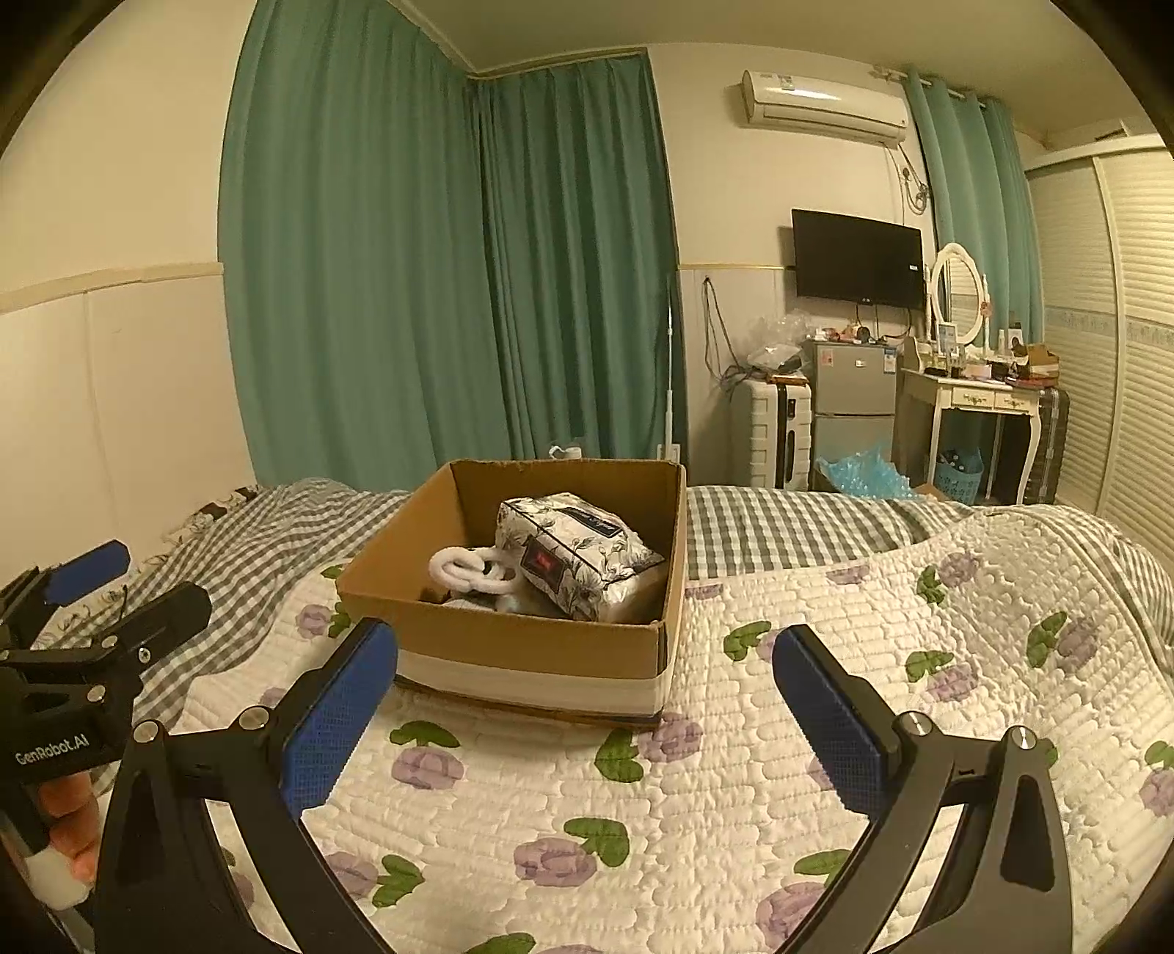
Prompt: Please check if the patterned soft pack near x=577, y=551's width goes beyond 0.045 m.
Response: Yes

Prompt: how far away is the tv near x=845, y=256 from the camera in this shot
Report lengths in metres.
Response: Approximately 1.637 m

Prompt: i need the depth for the box near x=577, y=671
Report lengths in metres.
Response: Approximately 0.244 m

Prompt: Which sits closer to the camera, the small fridge near x=853, y=379 or the quilted floral bedspread near x=470, y=829, in this frame?
Response: The quilted floral bedspread

